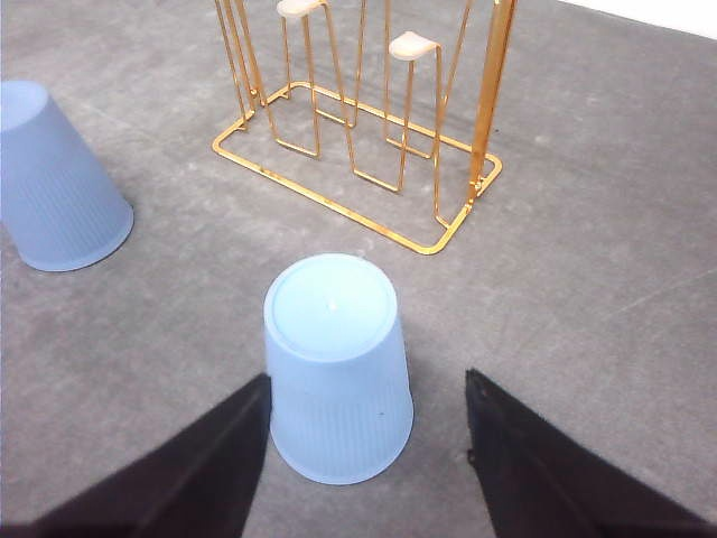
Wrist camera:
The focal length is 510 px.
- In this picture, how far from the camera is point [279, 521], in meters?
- 0.261 meters.
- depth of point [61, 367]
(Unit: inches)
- 12.5 inches.
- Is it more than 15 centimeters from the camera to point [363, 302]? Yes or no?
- Yes.
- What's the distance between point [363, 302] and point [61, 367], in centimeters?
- 21.8 centimeters.
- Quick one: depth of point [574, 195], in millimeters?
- 411 millimeters.
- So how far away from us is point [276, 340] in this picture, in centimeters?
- 20.6 centimeters.
